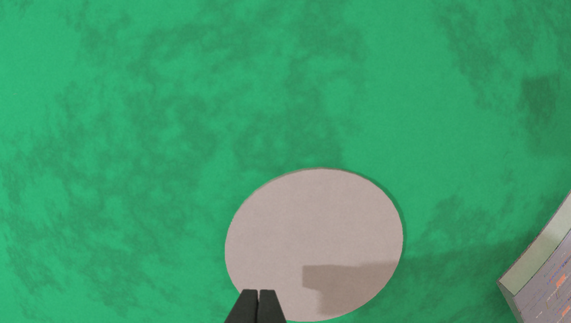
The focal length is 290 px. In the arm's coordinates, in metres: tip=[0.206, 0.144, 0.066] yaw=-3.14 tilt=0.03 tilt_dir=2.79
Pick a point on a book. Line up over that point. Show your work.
Book: at (543, 273)
Where the gripper would land: (261, 265)
Offset right in the image: about 0.212 m
Offset up in the image: about -0.026 m
Image right, in the arm's axes = (cos(yaw), sin(yaw)) = (cos(-3.14), sin(-3.14)) = (-1.000, -0.002)
Image up, in the arm's axes = (-sin(yaw), cos(yaw)) = (0.002, -1.000)
Move = offset right * image right + offset up * image up = 0.212 * (-1.000, -0.002) + (-0.026) * (0.002, -1.000) = (-0.212, 0.026) m
Goal = tip + move = (0.206, 0.144) + (-0.212, 0.026) = (-0.006, 0.170) m
Distance to move = sqrt((-0.212)^2 + 0.026^2) = 0.214 m
Lined up before moving (within 0.02 m)? 0.214 >= 0.02, so no
